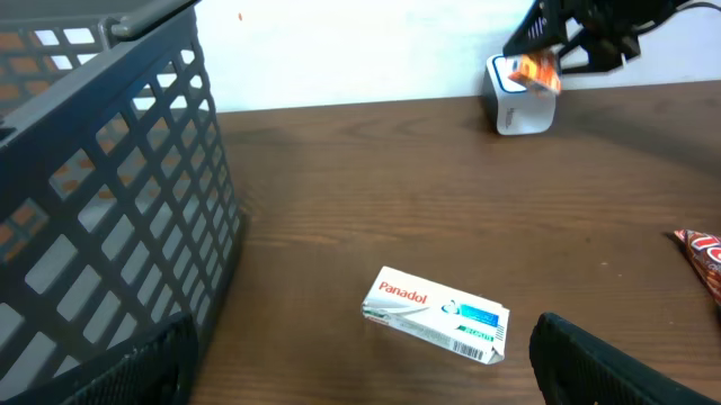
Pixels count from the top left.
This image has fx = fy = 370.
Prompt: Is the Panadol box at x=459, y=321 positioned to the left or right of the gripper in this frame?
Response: right

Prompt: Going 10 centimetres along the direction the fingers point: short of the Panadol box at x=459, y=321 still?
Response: Yep.

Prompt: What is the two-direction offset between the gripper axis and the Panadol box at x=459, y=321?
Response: 8.6 centimetres to the right, 16.7 centimetres down.

